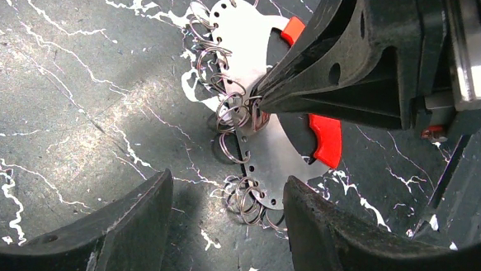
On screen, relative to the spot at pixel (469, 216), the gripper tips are higher.
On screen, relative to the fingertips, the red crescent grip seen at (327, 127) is higher.
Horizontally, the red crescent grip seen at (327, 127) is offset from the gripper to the right.
